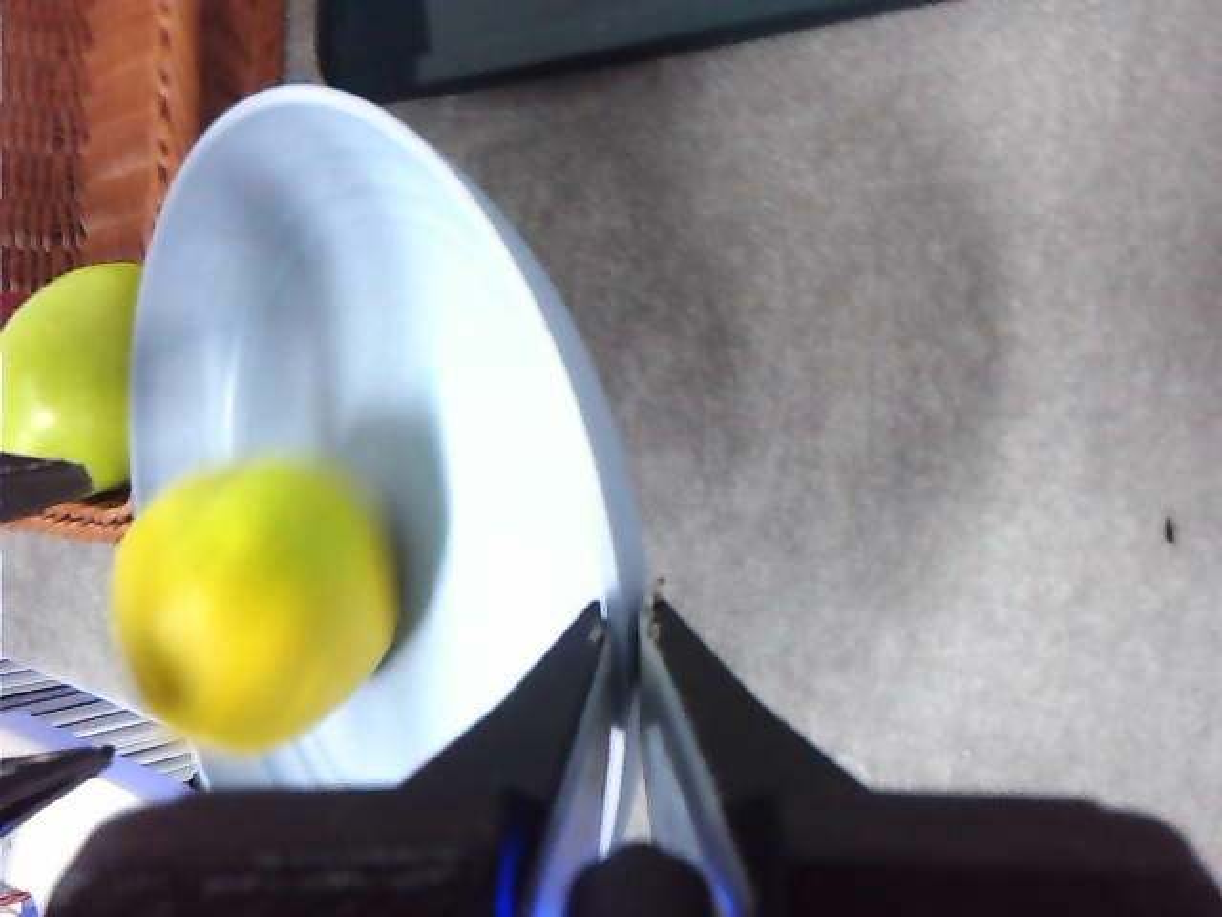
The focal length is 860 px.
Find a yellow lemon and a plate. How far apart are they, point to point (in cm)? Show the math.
Yellow lemon: at (256, 610), depth ≈ 17.4 cm
Plate: at (346, 306), depth ≈ 20.3 cm
Offset across the image ≈ 6.7 cm
Depth offset = 20.3 - 17.4 = 2.9 cm
Total distance = sqrt(offset across the image^2 + depth offset^2) = sqrt(6.7^2 + 2.9^2) = 7.3 cm
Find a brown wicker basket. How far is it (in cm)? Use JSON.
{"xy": [111, 86], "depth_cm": 40.1}
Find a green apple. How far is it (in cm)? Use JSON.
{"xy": [65, 344], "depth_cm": 27.9}
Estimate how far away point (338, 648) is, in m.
0.18
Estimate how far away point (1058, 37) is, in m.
0.20
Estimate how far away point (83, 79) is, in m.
0.41
